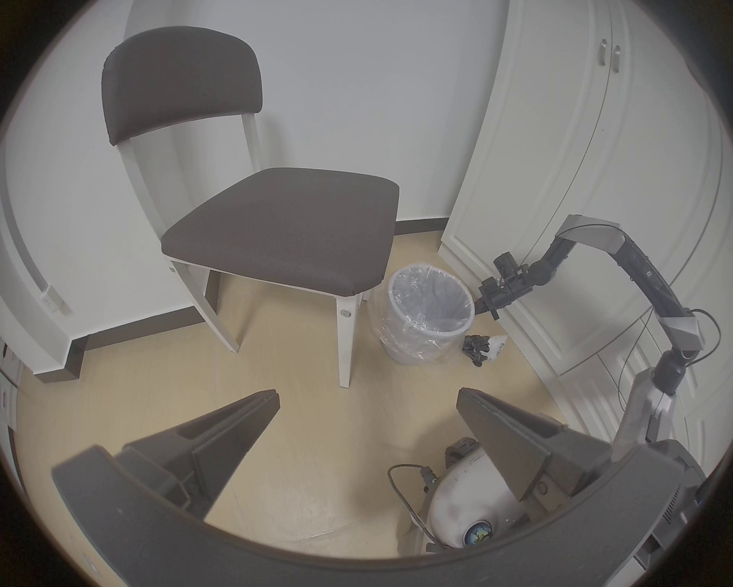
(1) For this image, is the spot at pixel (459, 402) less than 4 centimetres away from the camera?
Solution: No
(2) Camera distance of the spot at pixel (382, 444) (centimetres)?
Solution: Approx. 43.7 centimetres
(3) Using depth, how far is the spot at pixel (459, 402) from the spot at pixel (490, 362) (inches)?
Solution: Approx. 27.6 inches
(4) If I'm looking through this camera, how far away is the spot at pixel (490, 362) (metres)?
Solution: Approx. 0.624 metres
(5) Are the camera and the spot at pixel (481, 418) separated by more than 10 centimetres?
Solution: No
